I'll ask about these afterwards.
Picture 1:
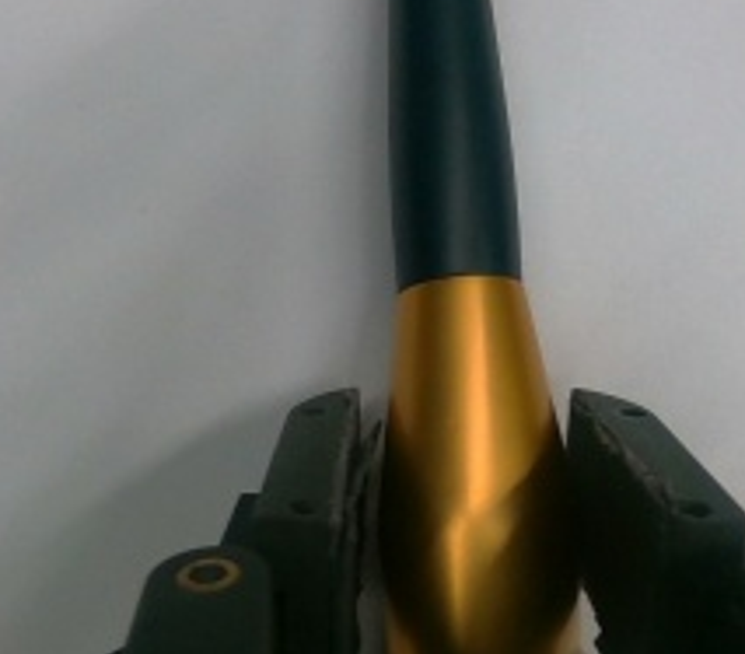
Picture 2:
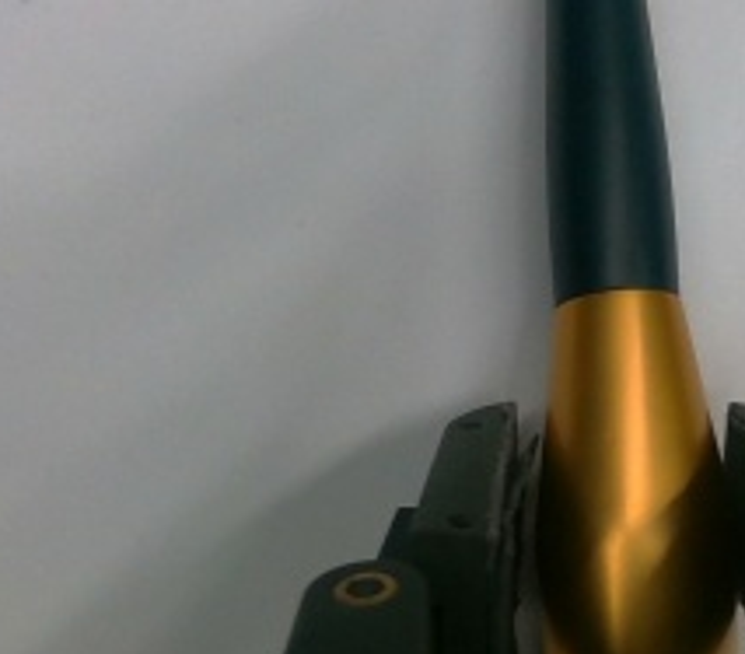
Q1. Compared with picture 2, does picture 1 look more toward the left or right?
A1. Right

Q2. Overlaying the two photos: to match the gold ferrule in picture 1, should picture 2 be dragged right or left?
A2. Left

